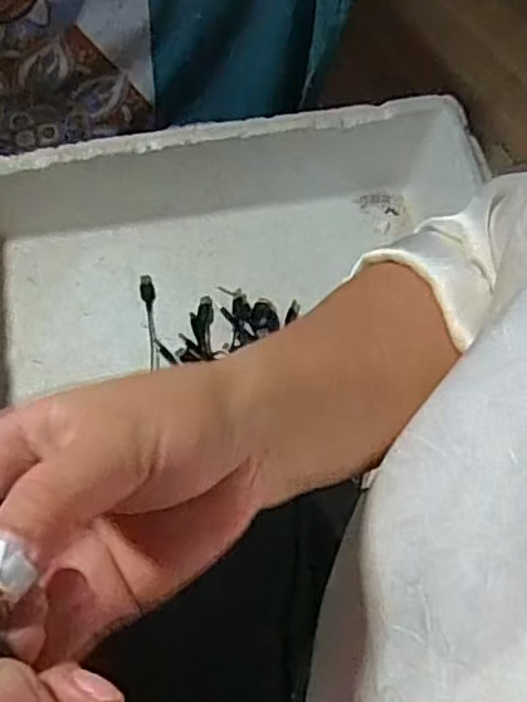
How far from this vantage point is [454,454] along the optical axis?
0.923 feet

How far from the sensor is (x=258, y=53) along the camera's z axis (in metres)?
0.816

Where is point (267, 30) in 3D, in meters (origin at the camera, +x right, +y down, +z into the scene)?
(0.004, -0.364, 0.796)

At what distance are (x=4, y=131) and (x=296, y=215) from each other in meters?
0.361

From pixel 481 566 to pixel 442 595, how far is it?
19 mm

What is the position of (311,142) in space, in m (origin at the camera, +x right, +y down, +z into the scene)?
(0.051, -0.233, 0.796)

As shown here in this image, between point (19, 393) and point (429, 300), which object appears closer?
point (429, 300)

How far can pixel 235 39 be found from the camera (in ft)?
2.599

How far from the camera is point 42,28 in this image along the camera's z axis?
69.4 centimetres

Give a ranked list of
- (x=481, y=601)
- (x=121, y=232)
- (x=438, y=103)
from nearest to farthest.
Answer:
(x=481, y=601)
(x=438, y=103)
(x=121, y=232)

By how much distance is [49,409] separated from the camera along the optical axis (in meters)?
0.241

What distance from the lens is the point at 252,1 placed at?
2.498 ft

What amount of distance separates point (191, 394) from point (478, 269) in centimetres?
17.3

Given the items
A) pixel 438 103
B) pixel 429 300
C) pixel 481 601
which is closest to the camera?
pixel 481 601

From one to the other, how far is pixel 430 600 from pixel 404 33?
1278 millimetres

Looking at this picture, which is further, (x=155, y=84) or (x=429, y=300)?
(x=155, y=84)

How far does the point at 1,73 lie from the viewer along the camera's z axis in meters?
0.718

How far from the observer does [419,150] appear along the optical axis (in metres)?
0.818

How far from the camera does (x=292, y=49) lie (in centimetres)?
82.5

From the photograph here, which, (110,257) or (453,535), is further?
(110,257)

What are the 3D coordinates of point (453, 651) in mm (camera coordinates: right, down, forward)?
(62, 98, 264)

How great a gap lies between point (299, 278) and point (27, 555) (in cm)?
70.2

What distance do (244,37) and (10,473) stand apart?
0.689 m
